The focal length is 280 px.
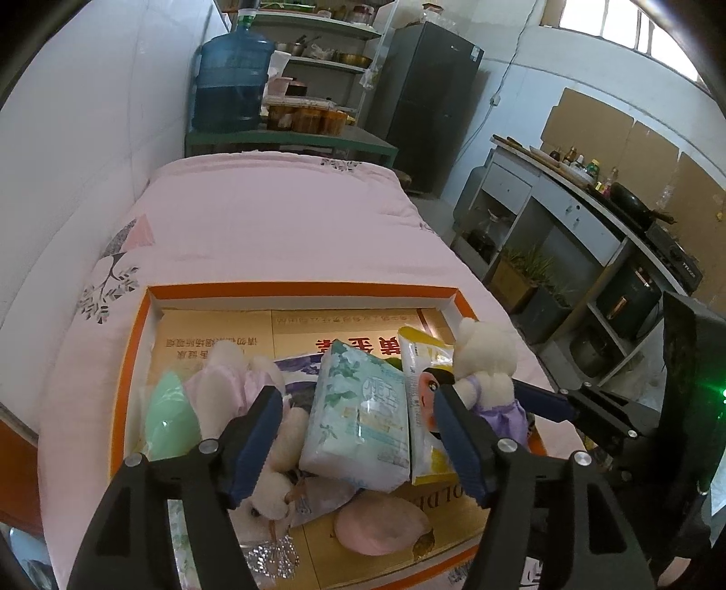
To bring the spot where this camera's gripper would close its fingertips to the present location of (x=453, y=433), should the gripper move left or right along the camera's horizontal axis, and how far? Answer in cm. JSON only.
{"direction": "right", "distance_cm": 3.4}

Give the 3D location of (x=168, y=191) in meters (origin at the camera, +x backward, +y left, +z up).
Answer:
(-0.357, 0.328, 0.215)

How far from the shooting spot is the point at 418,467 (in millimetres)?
139

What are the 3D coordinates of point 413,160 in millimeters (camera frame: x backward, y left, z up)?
(-1948, -426, 1245)

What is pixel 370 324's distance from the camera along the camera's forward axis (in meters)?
0.257

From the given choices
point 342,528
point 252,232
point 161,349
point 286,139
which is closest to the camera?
point 342,528

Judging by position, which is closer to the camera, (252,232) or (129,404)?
(129,404)

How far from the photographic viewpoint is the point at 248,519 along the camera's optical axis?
85 millimetres

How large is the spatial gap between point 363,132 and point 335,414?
1.353m

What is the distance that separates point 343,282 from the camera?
237 millimetres

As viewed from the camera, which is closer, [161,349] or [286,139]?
[161,349]

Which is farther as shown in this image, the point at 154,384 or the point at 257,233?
the point at 257,233

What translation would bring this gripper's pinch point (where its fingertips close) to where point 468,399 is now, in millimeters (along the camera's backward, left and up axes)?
(-20, -64, -14)

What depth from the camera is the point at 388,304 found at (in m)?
0.269

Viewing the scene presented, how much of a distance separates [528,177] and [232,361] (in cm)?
140.6

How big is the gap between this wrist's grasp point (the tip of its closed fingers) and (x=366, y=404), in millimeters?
15

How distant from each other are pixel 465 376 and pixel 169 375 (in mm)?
178

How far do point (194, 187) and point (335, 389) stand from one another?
1.441ft

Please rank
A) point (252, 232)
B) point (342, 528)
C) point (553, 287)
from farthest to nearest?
1. point (553, 287)
2. point (252, 232)
3. point (342, 528)

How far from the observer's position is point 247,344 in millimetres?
208

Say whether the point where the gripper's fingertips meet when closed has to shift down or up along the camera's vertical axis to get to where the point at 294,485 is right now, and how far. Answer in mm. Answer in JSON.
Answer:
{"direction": "down", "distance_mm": 47}

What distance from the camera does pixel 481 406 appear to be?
0.489 ft

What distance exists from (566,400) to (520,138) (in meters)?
2.108

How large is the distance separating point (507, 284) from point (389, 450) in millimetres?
1350

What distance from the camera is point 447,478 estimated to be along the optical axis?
5.57 inches

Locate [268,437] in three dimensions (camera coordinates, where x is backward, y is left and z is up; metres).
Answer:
(-0.095, 0.035, -0.046)

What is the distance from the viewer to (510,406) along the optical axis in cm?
14.7
